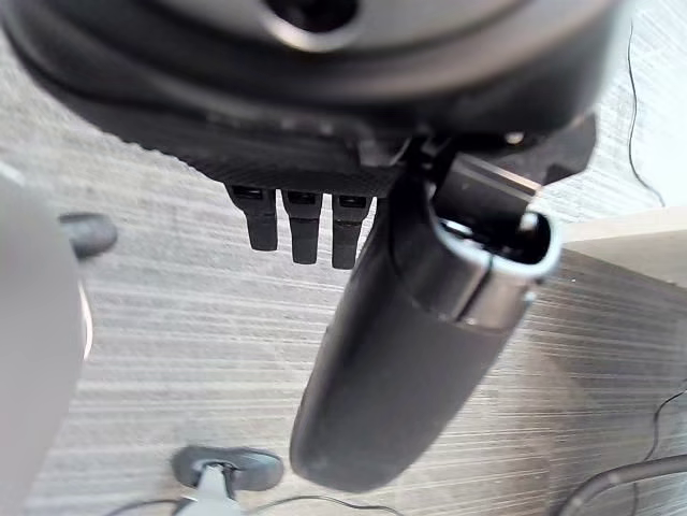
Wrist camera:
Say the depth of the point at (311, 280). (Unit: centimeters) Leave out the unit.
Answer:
67.6
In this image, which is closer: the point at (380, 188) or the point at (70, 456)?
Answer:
point at (380, 188)
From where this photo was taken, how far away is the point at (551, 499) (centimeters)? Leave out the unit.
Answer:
92.7
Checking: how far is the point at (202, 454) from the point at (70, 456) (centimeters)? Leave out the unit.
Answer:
20.1
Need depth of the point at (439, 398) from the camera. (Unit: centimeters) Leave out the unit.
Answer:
6.7
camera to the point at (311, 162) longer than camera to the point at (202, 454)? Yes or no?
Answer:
No
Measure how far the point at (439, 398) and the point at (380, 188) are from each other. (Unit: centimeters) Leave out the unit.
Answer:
5.1
